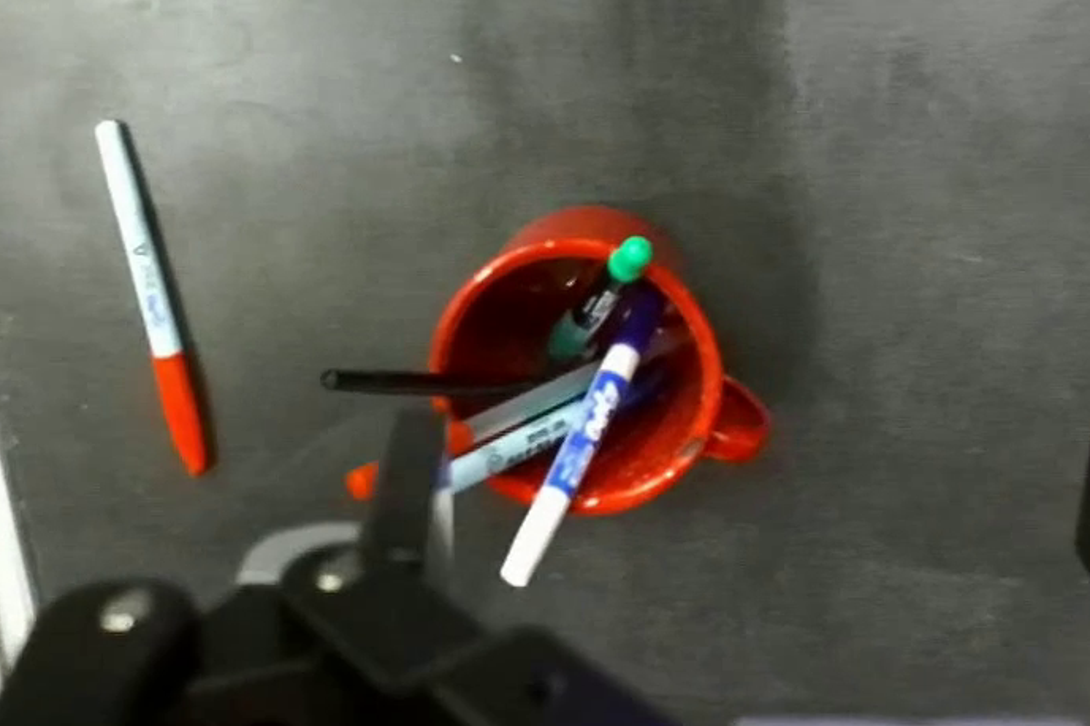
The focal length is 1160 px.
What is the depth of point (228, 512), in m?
0.486
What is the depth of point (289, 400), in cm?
46.7
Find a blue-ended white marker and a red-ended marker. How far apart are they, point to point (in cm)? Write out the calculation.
Blue-ended white marker: at (552, 501), depth ≈ 36.4 cm
Red-ended marker: at (116, 152), depth ≈ 44.0 cm
Offset in the image plane ≈ 20.4 cm
Depth offset = 44.0 − 36.4 = 7.6 cm
Distance = √(offset in the image plane² + depth offset²) = √(20.4² + 7.6²) = 21.8 cm
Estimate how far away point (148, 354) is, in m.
0.468
